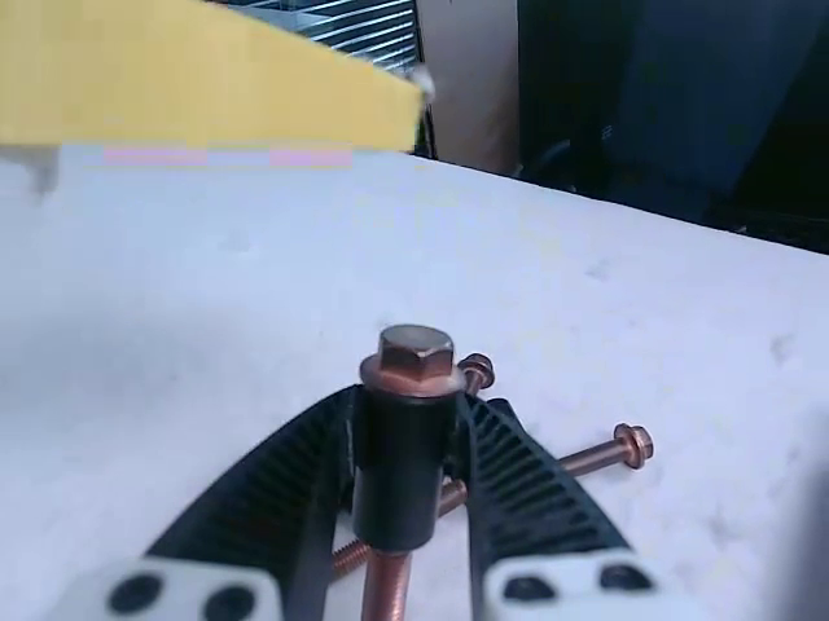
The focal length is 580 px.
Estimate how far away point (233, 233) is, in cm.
43.8
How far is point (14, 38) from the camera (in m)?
0.07
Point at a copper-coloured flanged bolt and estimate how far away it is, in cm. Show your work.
Pixel: (476, 368)
Edge pixels: (472, 355), (483, 388)
Apparent span = sqrt((483 - 472)^2 + (388 - 355)^2) = 35 px
Physical span: about 1.8 cm
Distance = focal length * physical span / apparent span = 580 * 1.8 / 35 = 29.8 cm
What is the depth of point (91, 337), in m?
0.34
